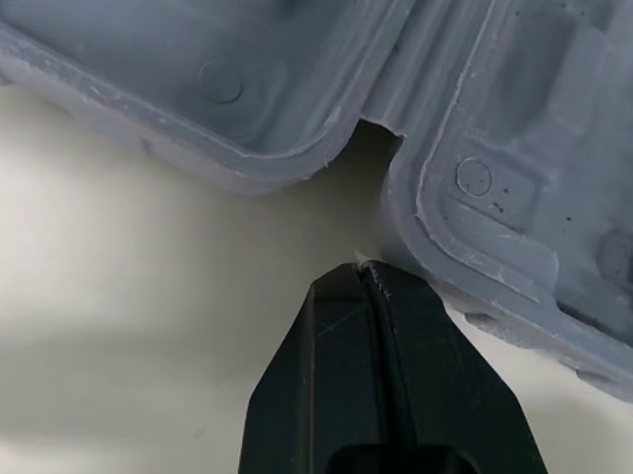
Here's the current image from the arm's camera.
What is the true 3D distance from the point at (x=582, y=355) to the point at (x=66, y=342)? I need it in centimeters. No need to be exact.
About 9 cm, straight-line.
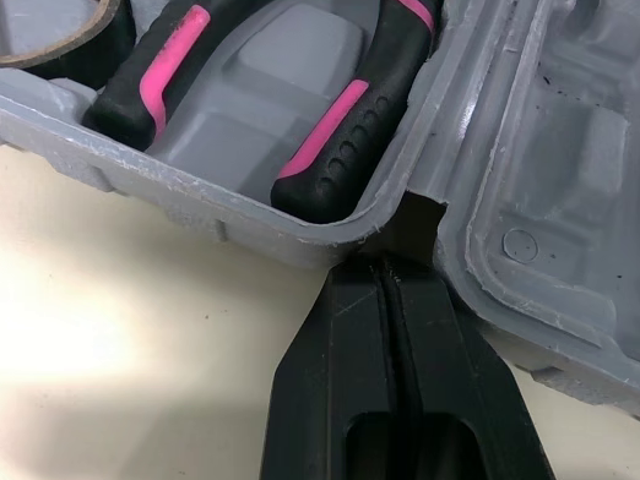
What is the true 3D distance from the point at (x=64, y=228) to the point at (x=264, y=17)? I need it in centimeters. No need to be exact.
About 7 cm, straight-line.
